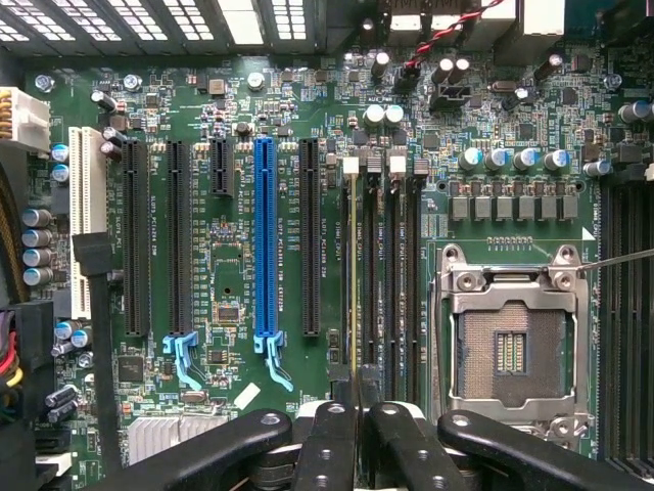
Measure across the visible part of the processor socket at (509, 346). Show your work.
Physical size ≈ 7.6 cm
Edges: (432, 346), (588, 346)
Apparent size = 588 - 432 = 156 px
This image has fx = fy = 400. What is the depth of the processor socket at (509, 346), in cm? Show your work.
Distance = focal length * physical size / apparent size = 400 * 7.6 / 156 = 19.5 cm
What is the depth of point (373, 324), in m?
0.190
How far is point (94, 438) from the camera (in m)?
0.193
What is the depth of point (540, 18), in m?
0.162
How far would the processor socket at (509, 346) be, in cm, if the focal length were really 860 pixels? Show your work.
Distance = focal length * physical size / apparent size = 860 * 7.6 / 156 = 41.9 cm
